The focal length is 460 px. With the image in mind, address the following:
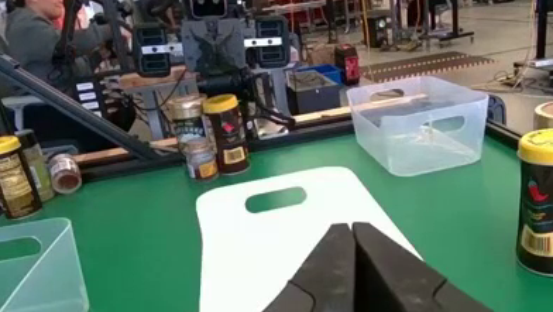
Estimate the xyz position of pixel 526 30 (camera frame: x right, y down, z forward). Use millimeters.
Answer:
(2860, -1433, 5073)

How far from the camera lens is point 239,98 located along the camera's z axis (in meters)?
0.733

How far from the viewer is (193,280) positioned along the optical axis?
16.99 inches

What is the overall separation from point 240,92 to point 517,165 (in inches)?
16.23

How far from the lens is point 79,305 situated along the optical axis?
1.288 ft

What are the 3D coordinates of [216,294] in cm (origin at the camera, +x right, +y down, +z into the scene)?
(-5.1, 12.0, 39.5)

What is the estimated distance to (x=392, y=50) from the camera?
17.782ft

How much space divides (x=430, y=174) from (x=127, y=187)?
443mm

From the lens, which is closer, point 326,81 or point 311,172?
point 311,172

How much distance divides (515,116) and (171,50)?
3140 mm

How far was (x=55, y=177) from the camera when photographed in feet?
2.315

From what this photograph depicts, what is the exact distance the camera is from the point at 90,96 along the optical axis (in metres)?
2.137

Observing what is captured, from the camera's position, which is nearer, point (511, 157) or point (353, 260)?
point (353, 260)

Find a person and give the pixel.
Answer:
[41, 31]

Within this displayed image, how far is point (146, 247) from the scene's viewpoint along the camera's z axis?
0.510 metres

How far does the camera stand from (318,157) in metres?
0.693

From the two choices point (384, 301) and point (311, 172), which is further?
point (311, 172)

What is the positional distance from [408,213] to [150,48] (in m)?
0.363
